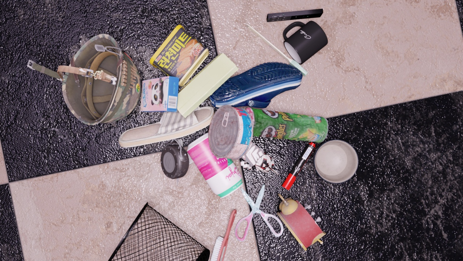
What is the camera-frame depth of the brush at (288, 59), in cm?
91.3
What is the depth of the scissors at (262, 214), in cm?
92.6
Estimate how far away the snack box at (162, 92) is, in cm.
87.5
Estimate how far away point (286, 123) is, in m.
0.818
